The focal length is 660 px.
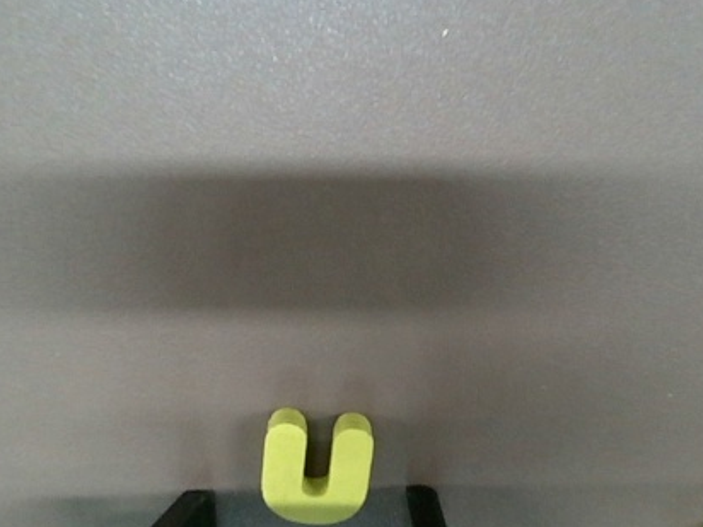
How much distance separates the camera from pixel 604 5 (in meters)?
0.128

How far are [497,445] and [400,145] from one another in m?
0.071

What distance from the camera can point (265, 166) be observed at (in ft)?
0.434

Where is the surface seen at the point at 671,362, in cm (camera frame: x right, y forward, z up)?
(7.1, 14.7, -2.2)

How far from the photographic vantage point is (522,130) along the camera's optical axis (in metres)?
0.133

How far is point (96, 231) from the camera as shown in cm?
13.4

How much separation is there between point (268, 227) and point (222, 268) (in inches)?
0.51

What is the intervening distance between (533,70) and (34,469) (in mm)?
137

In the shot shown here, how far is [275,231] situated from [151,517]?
0.073m

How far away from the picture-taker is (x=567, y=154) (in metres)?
0.135

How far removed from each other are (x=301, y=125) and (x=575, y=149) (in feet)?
0.183

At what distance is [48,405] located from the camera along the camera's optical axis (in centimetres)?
14.2

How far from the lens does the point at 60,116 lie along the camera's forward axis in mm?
128

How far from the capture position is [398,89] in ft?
0.427

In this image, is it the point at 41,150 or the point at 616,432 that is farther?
the point at 616,432

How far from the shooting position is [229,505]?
150 mm

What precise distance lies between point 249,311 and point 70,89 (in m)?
0.056

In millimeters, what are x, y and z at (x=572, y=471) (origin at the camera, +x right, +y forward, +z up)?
(51, 153, -48)

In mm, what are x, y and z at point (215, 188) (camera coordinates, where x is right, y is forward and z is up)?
(-27, 133, 15)

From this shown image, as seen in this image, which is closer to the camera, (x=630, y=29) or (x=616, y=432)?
(x=630, y=29)
